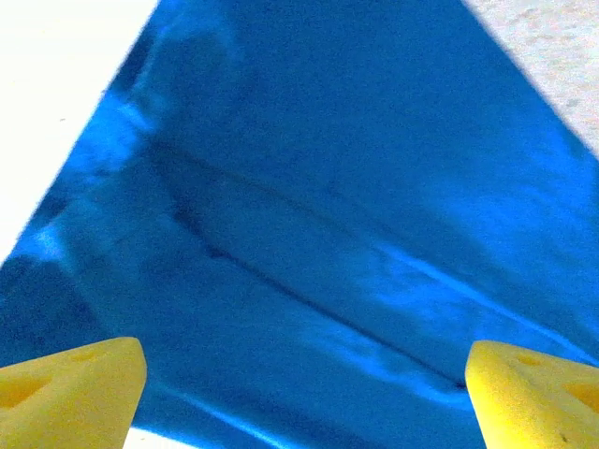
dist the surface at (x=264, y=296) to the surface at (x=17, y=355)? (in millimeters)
99
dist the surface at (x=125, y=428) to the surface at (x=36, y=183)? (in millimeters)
95
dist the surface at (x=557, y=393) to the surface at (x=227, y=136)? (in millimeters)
130
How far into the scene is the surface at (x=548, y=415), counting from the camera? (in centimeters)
6.3
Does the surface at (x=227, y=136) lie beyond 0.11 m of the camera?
yes
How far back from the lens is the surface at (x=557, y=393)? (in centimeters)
6.4
